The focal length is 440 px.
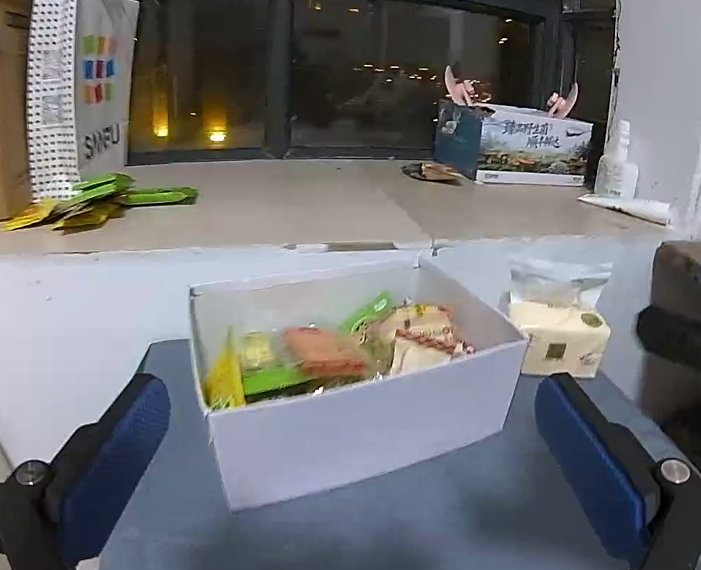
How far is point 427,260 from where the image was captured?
588 millimetres

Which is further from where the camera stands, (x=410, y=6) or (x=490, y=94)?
(x=490, y=94)

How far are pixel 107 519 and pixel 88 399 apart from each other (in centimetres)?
62.6

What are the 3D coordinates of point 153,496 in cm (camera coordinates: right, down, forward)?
(-17.4, 19.2, 33.8)

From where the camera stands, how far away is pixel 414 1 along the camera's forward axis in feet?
2.979

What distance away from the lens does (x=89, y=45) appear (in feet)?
2.069

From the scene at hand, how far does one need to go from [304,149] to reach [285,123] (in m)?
0.084

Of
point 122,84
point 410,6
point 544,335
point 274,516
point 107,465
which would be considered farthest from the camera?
point 410,6

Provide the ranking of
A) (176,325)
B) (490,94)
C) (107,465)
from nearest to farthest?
(107,465)
(176,325)
(490,94)

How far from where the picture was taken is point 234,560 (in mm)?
293

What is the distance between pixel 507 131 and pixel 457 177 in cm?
14.6

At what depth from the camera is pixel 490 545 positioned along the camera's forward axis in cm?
31.1

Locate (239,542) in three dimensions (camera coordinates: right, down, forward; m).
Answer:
(-0.090, 0.210, 0.309)

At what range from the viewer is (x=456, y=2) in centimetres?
90.8

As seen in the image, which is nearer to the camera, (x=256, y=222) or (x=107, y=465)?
(x=107, y=465)

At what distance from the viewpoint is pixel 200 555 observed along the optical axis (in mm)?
292

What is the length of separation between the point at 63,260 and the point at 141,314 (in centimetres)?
12.9

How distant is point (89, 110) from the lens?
690 millimetres

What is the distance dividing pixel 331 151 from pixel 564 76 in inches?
26.19

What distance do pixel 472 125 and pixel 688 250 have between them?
1.655 ft

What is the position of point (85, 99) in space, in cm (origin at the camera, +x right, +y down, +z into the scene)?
(-50.0, -33.6, 66.9)

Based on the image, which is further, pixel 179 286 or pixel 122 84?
pixel 122 84

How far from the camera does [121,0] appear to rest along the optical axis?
69.3 cm
